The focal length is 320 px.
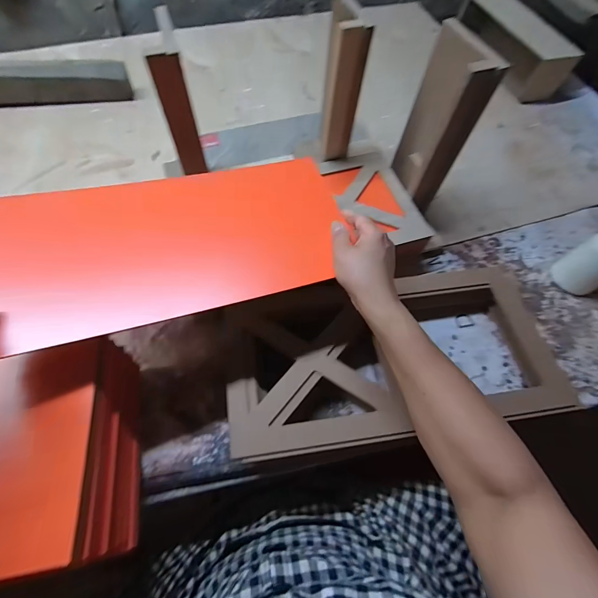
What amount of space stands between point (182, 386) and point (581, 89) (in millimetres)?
1112

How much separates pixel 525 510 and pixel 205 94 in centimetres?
86.5

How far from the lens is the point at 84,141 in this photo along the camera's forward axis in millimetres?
639

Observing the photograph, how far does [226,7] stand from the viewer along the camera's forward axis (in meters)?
1.363

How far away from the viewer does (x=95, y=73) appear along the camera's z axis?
63.2 centimetres

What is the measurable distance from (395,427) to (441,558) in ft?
0.585

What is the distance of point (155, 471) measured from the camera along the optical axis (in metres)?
0.394

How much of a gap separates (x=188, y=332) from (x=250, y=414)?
0.547 feet

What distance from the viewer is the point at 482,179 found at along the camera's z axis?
658mm

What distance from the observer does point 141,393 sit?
424mm

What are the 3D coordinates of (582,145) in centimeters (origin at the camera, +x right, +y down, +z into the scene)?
(61.5, -34.0, 71.9)

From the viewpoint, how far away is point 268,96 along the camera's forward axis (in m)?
0.716

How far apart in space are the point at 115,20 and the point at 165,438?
173.2 cm

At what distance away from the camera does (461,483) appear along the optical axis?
0.993ft

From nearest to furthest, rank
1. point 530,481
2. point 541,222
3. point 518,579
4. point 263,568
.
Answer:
point 518,579
point 530,481
point 263,568
point 541,222

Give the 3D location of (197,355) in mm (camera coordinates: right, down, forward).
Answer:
(-148, 78, 461)

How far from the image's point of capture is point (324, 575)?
0.307 meters

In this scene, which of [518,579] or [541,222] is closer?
[518,579]

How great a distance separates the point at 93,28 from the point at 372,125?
1.415 metres

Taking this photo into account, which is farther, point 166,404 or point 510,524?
point 166,404

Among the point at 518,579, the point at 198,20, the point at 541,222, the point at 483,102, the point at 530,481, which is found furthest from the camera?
the point at 198,20

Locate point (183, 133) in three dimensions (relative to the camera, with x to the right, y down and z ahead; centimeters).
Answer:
(-16.0, -22.9, 41.8)

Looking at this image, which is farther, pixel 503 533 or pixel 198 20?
pixel 198 20
